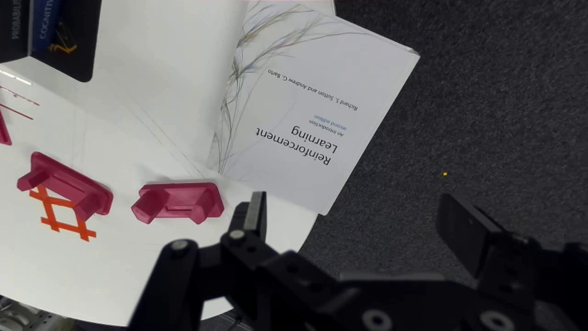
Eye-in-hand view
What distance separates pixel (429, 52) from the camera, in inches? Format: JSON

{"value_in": 41.3}

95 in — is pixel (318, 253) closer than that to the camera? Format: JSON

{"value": true}

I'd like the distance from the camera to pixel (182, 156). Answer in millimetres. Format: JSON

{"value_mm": 485}

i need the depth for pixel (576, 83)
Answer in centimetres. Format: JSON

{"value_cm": 104.1}

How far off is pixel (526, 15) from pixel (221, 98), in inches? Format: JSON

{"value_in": 41.1}

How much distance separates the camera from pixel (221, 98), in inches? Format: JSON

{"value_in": 16.7}

